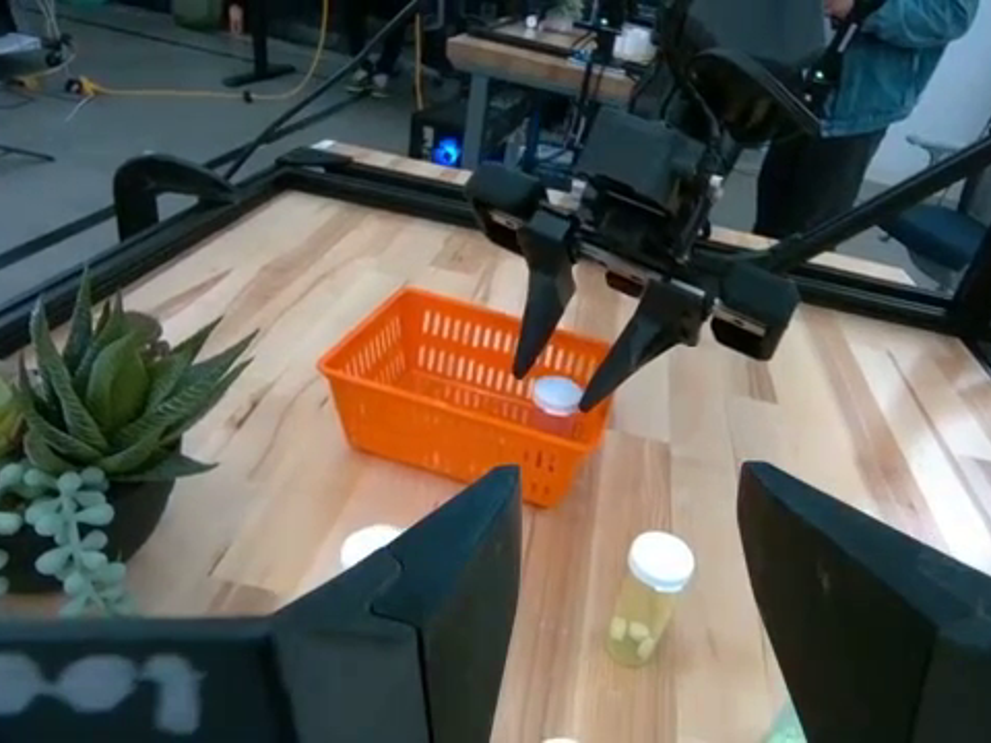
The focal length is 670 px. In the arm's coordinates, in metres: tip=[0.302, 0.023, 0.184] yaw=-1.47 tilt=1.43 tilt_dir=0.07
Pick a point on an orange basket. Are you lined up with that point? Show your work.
Orange basket: pixel (440, 413)
Where the gripper would land if lowered vertically: below the picture
Offset right in the picture ≈ -0.057 m
Offset up in the picture ≈ 0.205 m
Picture right, in the arm's axes = (cos(yaw), sin(yaw)) = (cos(-1.47), sin(-1.47)) = (0.101, -0.995)
Picture up, in the arm's axes = (-sin(yaw), cos(yaw)) = (0.995, 0.101)
Move = offset right × picture right + offset up × picture up = -0.057 × (0.101, -0.995) + 0.205 × (0.995, 0.101) = (0.198, 0.077) m
Target = tip + move = (0.302, 0.023) + (0.198, 0.077) = (0.500, 0.100) m
Distance to move = √(0.198² + 0.077²) = 0.212 m
Lined up (within 0.02 m)? 0.212 ≥ 0.02, so no
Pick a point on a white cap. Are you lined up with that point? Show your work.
White cap: pixel (661, 560)
Where the gripper would land if lowered vertically: below the picture
Offset right in the picture ≈ 0.048 m
Offset up in the picture ≈ 0.118 m
Picture right, in the arm's axes = (cos(yaw), sin(yaw)) = (cos(-1.47), sin(-1.47)) = (0.101, -0.995)
Picture up, in the arm's axes = (-sin(yaw), cos(yaw)) = (0.995, 0.101)
Move = offset right × picture right + offset up × picture up = 0.048 × (0.101, -0.995) + 0.118 × (0.995, 0.101) = (0.122, -0.036) m
Target = tip + move = (0.302, 0.023) + (0.122, -0.036) = (0.424, -0.013) m
Distance to move = √(0.122² + (-0.036)²) = 0.127 m
Lined up (within 0.02 m)? 0.127 ≥ 0.02, so no
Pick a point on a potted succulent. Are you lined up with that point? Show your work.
Potted succulent: pixel (50, 463)
Where the gripper would land if lowered vertically: below the picture
Offset right in the picture ≈ -0.178 m
Offset up in the picture ≈ 0.104 m
Picture right, in the arm's axes = (cos(yaw), sin(yaw)) = (cos(-1.47), sin(-1.47)) = (0.101, -0.995)
Picture up, in the arm's axes = (-sin(yaw), cos(yaw)) = (0.995, 0.101)
Move = offset right × picture right + offset up × picture up = -0.178 × (0.101, -0.995) + 0.104 × (0.995, 0.101) = (0.086, 0.188) m
Target = tip + move = (0.302, 0.023) + (0.086, 0.188) = (0.388, 0.211) m
Distance to move = √(0.086² + 0.188²) = 0.207 m
Lined up (within 0.02 m)? 0.207 ≥ 0.02, so no
